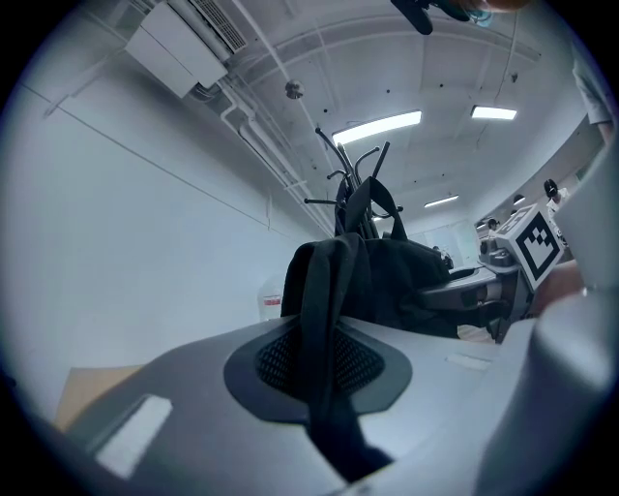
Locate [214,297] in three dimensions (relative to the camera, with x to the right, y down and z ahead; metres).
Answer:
(-0.811, 0.437, 1.050)

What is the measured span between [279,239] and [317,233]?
6.917 ft

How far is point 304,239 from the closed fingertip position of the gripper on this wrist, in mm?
3099

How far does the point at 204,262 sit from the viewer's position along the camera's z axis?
1.050 meters

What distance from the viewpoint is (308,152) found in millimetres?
2571

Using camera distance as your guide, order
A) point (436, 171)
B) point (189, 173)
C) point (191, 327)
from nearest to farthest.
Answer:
point (191, 327) → point (189, 173) → point (436, 171)

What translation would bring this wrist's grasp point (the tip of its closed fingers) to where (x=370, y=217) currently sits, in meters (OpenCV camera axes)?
(0.179, -0.142, 0.323)

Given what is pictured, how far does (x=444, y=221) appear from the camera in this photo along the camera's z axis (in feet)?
12.770

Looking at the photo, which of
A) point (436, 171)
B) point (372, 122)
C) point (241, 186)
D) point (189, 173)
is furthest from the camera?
point (436, 171)

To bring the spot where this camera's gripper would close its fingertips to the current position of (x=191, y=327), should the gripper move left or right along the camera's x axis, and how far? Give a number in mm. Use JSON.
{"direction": "left", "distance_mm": 873}

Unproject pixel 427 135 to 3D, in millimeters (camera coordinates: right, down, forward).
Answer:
(2465, -2358, 2159)

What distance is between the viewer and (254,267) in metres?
1.615

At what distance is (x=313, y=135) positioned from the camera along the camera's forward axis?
211.5 centimetres

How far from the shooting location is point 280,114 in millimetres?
1724

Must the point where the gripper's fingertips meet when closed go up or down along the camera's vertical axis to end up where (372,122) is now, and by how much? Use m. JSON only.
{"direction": "up", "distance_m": 1.440}

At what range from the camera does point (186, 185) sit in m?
0.974

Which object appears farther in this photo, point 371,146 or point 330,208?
point 330,208

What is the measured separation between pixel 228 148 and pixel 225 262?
4.736 feet

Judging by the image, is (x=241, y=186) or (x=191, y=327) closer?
(x=191, y=327)

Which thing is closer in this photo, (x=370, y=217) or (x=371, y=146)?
(x=370, y=217)

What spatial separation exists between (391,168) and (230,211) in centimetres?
373.4

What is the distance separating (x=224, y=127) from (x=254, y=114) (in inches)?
27.99

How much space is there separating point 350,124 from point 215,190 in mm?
2291

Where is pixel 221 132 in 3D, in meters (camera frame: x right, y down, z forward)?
(-1.140, -1.452, 1.409)

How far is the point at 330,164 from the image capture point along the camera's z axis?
2.048 metres

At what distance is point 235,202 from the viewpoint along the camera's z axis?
1530 mm

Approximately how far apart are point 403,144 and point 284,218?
118.46 inches
